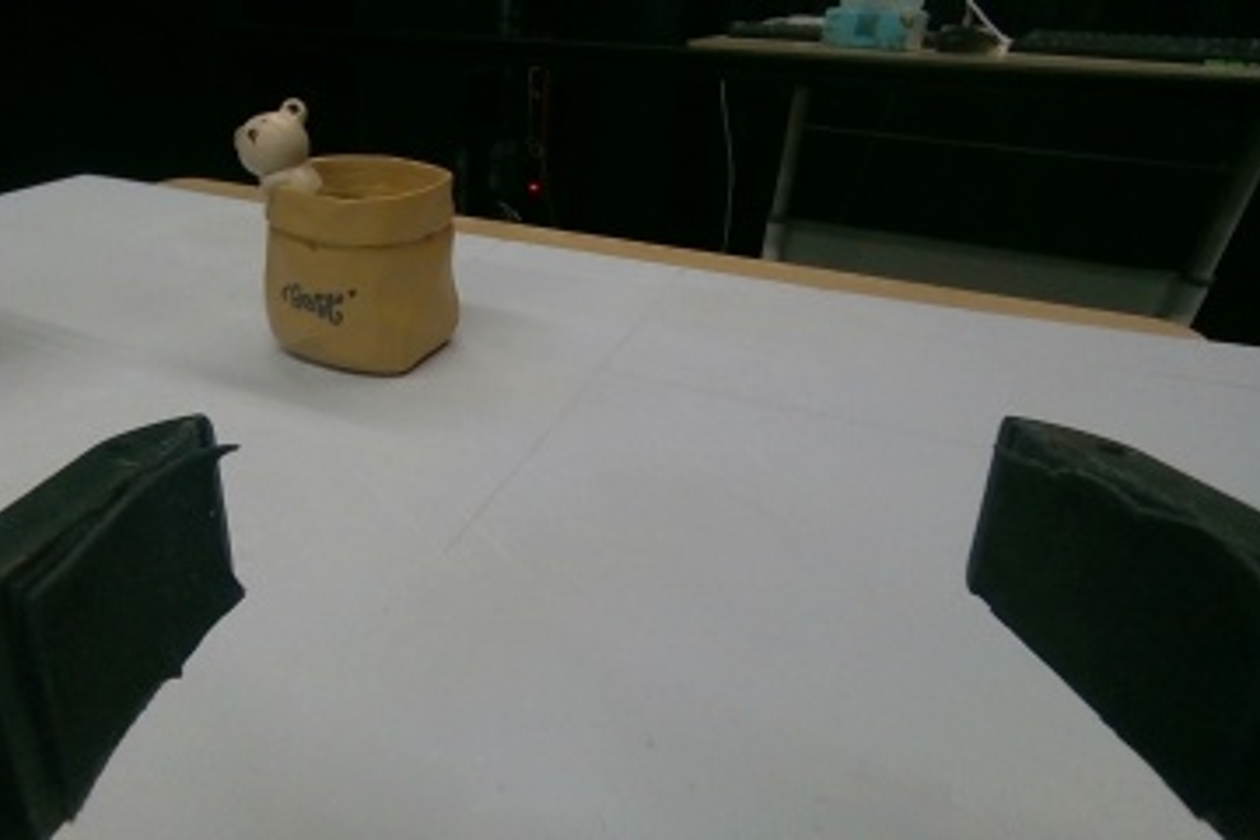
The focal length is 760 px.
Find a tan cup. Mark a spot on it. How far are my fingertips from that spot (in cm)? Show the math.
Where the fingertips would meet: pixel (594, 464), depth ≈ 11.2 cm
Tan cup: pixel (362, 295), depth ≈ 30.6 cm
Forward = object depth − fingertip depth = 30.6 − 11.2 = 19.4 cm
Right of the fingertips ≈ -7.8 cm
Down from the fingertips ≈ -5.6 cm
Straight-line distance = √(forward² + right² + down²) = √(19.4² + (-7.8)² + (-5.6)²) = 21.6 cm
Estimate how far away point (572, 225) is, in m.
2.003
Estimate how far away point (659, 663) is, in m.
0.194
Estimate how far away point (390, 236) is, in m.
0.297
